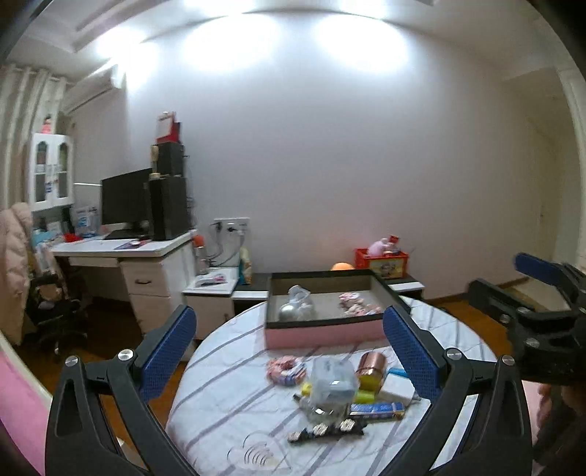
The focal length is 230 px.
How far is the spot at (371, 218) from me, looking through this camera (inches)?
roughly 58.4 in
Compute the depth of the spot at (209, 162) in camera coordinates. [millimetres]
roughly 1387 mm
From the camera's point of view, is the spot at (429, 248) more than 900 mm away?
yes
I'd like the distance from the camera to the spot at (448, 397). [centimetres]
roughly 4.0 cm
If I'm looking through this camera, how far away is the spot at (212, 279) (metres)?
roughly 1.255 m
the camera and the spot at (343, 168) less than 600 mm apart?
no
